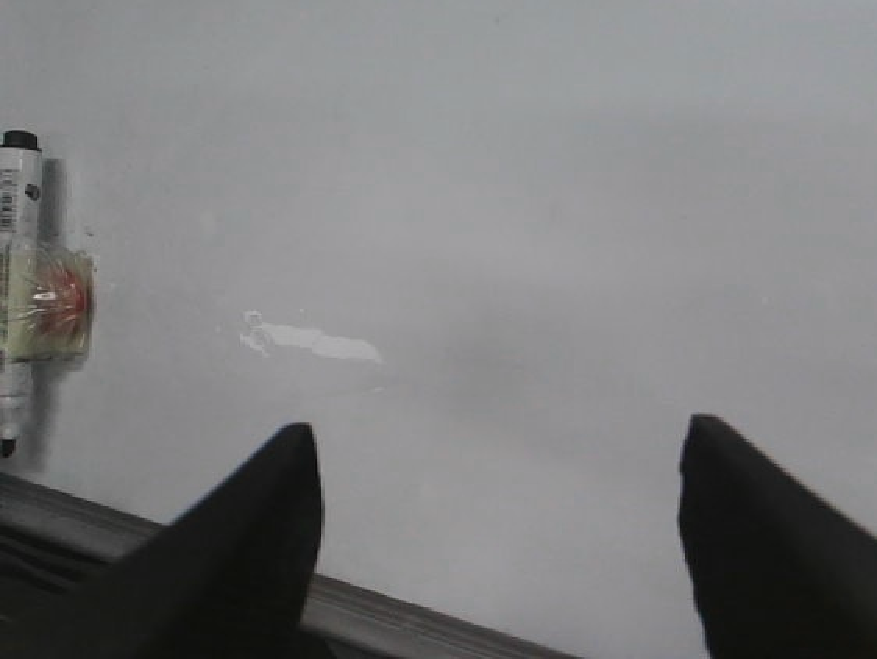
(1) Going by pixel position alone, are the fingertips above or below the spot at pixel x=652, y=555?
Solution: above
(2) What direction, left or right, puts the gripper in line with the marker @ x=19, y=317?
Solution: left
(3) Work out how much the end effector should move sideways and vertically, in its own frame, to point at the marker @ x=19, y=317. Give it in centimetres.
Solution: 19.5 cm to the left / 5.8 cm down
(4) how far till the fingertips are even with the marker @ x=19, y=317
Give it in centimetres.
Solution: 19.0 cm
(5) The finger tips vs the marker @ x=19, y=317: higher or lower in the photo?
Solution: lower
